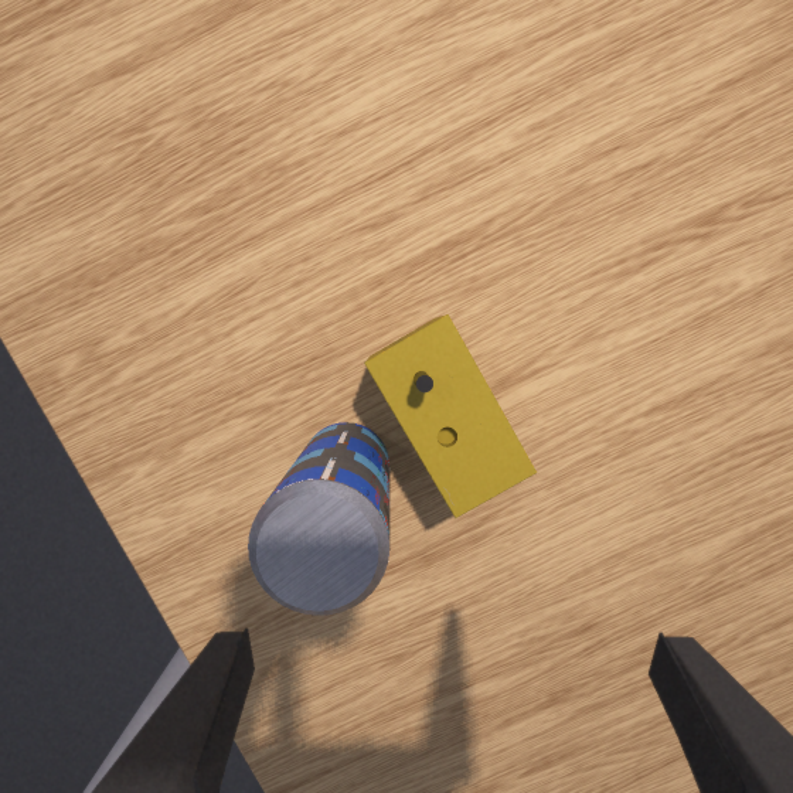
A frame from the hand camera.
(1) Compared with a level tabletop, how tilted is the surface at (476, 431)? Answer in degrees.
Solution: 0°.
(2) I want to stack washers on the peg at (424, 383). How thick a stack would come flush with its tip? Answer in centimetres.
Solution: 2.4 cm.
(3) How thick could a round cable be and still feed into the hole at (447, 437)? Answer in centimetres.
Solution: 1.0 cm.
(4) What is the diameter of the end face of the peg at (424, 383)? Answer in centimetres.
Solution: 0.7 cm.
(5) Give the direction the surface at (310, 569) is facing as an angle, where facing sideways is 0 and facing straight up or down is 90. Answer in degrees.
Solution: 90°.
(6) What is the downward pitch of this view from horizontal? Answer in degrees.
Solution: 83°.
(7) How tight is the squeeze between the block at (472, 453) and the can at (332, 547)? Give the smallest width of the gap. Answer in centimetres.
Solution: 2.0 cm.
